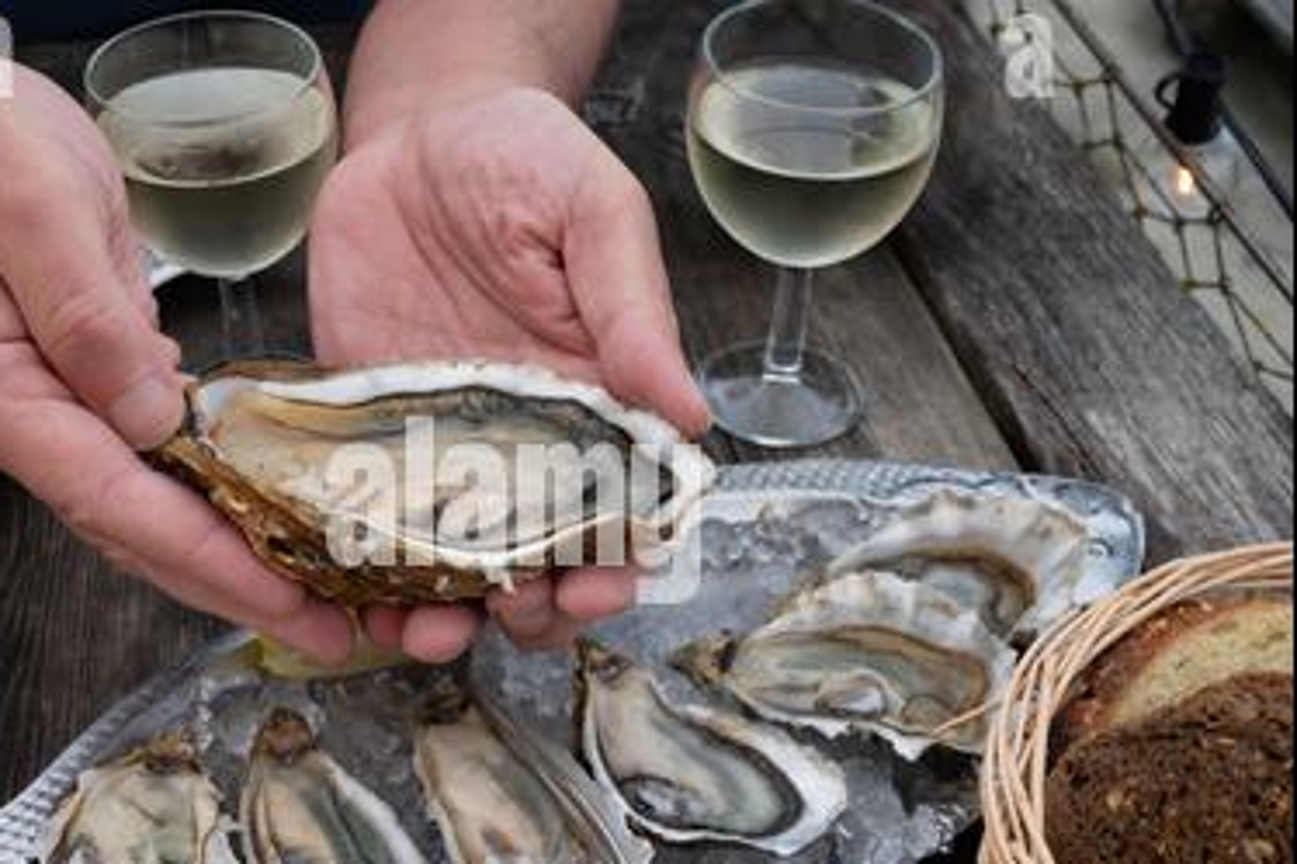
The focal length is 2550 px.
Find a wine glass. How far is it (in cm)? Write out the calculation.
Location: (216, 144)
Opposite edges: (192, 15), (258, 348)
Size in pixels = sqrt((258 - 192)^2 + (348 - 15)^2) = 339 px
Actual size ≈ 9.9 cm
Depth = focal length * actual size / size in pixels = 2550 * 9.9 / 339 = 74.5 cm
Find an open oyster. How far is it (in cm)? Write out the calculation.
Location: (431, 473)
Opposite edges: (161, 452), (702, 487)
Size in pixels = sqrt((702 - 161)^2 + (487 - 452)^2) = 542 px
Actual size ≈ 14.3 cm
Depth = focal length * actual size / size in pixels = 2550 * 14.3 / 542 = 67.3 cm
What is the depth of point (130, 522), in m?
0.637
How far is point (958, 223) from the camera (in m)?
0.852
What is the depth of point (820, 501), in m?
0.726
